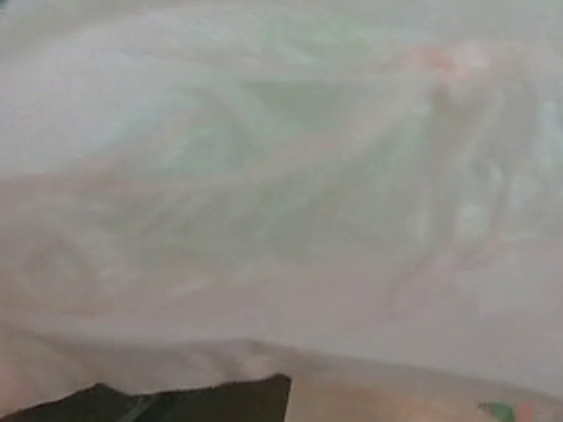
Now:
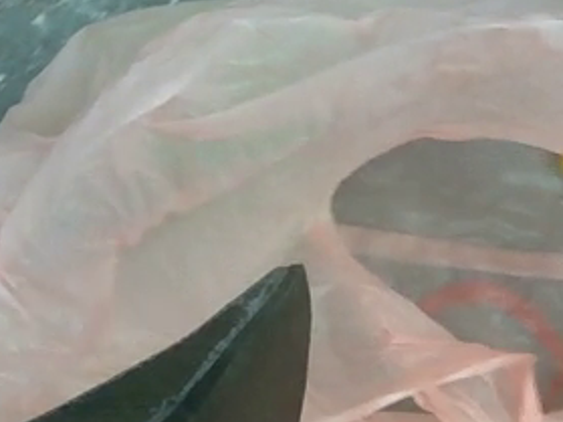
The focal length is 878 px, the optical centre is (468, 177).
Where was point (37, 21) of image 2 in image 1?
out of view
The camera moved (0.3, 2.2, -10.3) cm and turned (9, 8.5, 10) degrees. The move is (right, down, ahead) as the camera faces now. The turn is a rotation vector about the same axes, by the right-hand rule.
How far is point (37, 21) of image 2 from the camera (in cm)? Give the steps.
Same point in image 1: out of view, so can't triangulate
Estimated depth ≈ 32.2 cm
